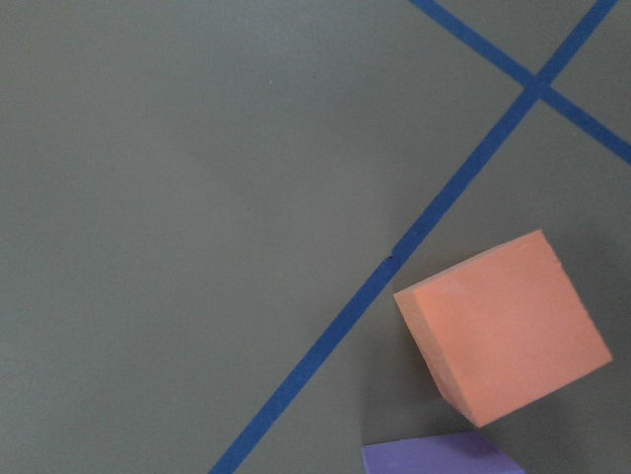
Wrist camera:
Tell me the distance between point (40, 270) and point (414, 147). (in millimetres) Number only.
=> 224
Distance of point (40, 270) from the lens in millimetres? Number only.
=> 259
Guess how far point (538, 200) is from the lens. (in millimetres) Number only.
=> 259
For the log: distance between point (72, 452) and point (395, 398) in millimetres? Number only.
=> 176
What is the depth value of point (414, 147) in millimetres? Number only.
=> 265
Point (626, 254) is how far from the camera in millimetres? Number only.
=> 254
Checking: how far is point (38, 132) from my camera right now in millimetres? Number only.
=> 270
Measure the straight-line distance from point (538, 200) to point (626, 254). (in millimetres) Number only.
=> 56
